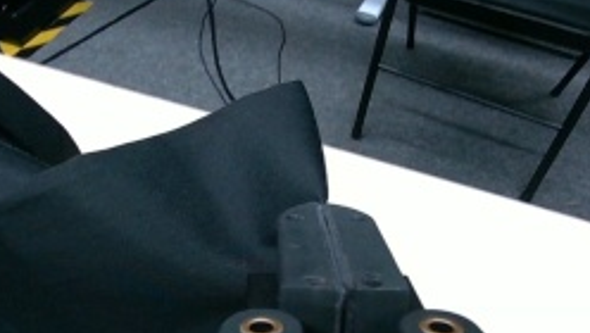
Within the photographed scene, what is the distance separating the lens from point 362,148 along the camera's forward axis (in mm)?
1300

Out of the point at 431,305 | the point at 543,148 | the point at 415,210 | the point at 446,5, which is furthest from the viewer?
the point at 543,148

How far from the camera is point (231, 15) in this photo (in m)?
1.66

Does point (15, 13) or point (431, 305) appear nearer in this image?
point (431, 305)

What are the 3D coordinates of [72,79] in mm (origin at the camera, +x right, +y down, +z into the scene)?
(-193, -75, 447)

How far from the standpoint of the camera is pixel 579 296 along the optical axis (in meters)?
0.33

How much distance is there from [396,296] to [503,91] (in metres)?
1.52

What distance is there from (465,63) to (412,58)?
152 mm

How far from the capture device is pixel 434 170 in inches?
49.73

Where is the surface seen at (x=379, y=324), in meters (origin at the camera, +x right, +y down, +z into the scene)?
(0.013, 0.024, 0.076)

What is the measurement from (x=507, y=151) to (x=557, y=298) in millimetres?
1063

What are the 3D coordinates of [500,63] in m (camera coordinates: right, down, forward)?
(0.596, -0.298, 1.554)

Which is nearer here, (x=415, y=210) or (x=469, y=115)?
(x=415, y=210)

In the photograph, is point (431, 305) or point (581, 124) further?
point (581, 124)

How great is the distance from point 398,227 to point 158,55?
1.29m

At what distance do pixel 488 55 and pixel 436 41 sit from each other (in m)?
0.16

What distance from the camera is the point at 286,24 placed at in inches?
64.54

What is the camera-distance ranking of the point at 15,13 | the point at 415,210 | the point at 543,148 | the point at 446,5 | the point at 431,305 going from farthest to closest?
1. the point at 15,13
2. the point at 543,148
3. the point at 446,5
4. the point at 415,210
5. the point at 431,305

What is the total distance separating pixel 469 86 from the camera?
147.5 cm

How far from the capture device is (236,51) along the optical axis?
153.9cm

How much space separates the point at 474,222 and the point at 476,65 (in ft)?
4.21

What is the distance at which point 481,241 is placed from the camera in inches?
13.96

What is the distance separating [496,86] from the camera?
148.0 cm
